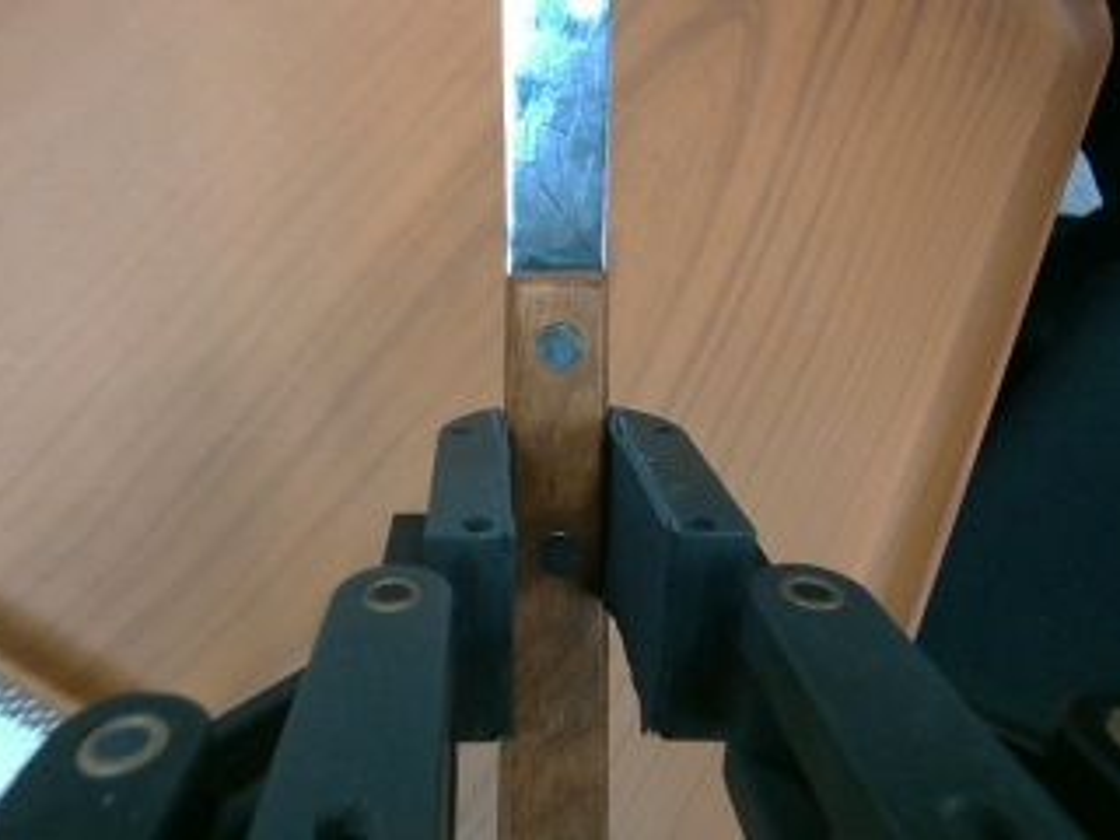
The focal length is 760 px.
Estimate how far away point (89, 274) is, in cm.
15.6
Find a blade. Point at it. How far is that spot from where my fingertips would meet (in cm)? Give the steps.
Where the fingertips would meet: pixel (558, 470), depth ≈ 11.4 cm
Blade: pixel (547, 166), depth ≈ 8.9 cm
Ahead = object depth − fingertip depth = 8.9 − 11.4 = -2.5 cm
Right of the fingertips ≈ -0.3 cm
Down from the fingertips ≈ -3.7 cm
Straight-line distance = √(ahead² + right² + down²) = √((-2.5)² + (-0.3)² + (-3.7)²) = 4.5 cm
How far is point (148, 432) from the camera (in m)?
0.153
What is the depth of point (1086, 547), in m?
0.221
